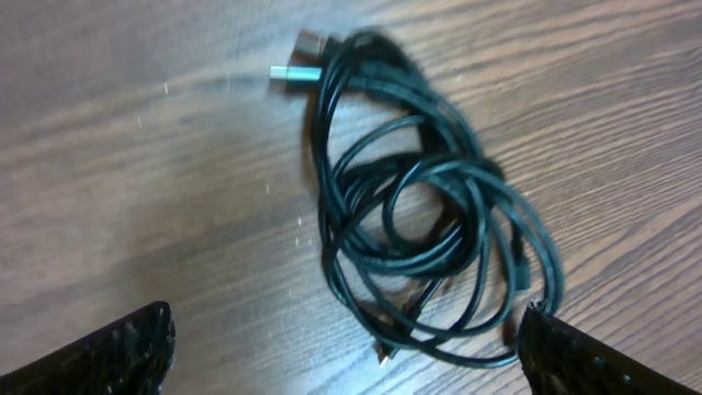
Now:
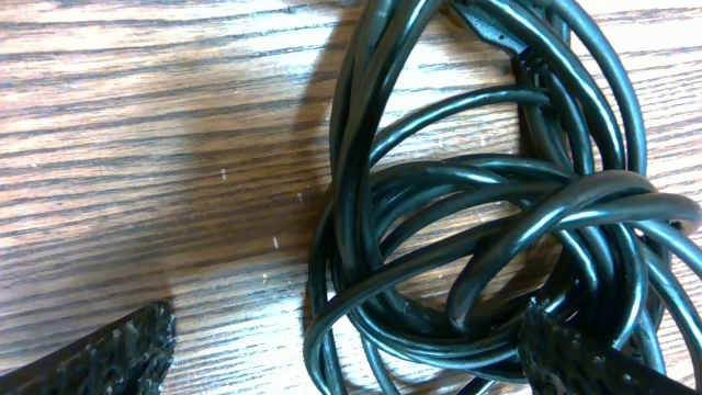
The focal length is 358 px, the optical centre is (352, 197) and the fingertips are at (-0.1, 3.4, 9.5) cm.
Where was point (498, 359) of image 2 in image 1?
[434, 263]
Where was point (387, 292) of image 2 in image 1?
[358, 231]
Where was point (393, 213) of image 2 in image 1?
[357, 193]
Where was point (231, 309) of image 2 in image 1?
[279, 263]
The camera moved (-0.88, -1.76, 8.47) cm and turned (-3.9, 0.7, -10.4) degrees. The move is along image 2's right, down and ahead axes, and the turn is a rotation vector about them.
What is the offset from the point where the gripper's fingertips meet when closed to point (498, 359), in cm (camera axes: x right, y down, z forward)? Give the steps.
Same point in image 1: (434, 263)
Lens distortion: small
Corrected for the turn = (434, 263) rotated by (3.9, -0.7, 10.4) degrees = (418, 251)
Parallax in y = 251 - 359 = -108 px
Pixels from centre = 251 - 197 = 54 px
Depth = (focal length · move down - pixels from centre · move ahead) / parallax = (358 · (-1.76) - 54 · 8.47) / (-108) = (-630.08 - 457.38) / (-108) = -1087.46 / (-108) = 10.1 cm
Right of the camera = (x - centre x) · depth / focal length = (498 - 352) · 10.1 / 358 = 4.1 cm
Down from the camera = (y - centre y) · depth / focal length = (359 - 197) · 10.1 / 358 = 4.6 cm
From the fingertips = (right, down, depth) - fingertips = (4.1, 4.6, 10.1) - (-0.1, 3.4, 9.5) = (4.2, 1.2, 0.6) cm
If I closed now, would that point be between the fingertips? maybe
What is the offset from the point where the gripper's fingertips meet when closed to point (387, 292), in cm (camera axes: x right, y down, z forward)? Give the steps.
Same point in image 1: (358, 231)
Lens distortion: small
Corrected for the turn = (358, 231) rotated by (3.9, -0.7, 10.4) degrees = (350, 207)
Parallax in y = 207 - 292 = -85 px
Pixels from centre = 207 - 197 = 10 px
Depth = (focal length · move down - pixels from centre · move ahead) / parallax = (358 · (-1.76) - 10 · 8.47) / (-85) = (-630.08 - 84.7) / (-85) = -714.78 / (-85) = 8.4 cm
Right of the camera = (x - centre x) · depth / focal length = (387 - 352) · 8.4 / 358 = 0.8 cm
Down from the camera = (y - centre y) · depth / focal length = (292 - 197) · 8.4 / 358 = 2.2 cm
From the fingertips = (right, down, depth) - fingertips = (0.8, 2.2, 8.4) - (-0.1, 3.4, 9.5) = (0.9, -1.2, -1.1) cm
If I closed now, would that point be between the fingertips? maybe
